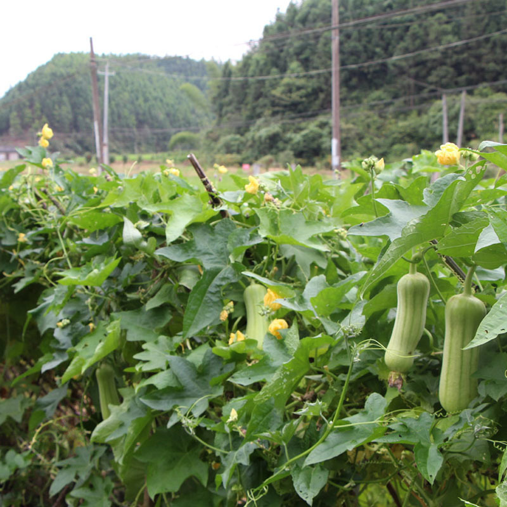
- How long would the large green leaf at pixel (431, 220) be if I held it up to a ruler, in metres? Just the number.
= 0.272
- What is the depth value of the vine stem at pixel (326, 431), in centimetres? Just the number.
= 137.5
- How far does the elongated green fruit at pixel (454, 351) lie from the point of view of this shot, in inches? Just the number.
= 51.3
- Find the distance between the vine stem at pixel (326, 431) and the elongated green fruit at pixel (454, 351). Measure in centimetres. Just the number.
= 25.8
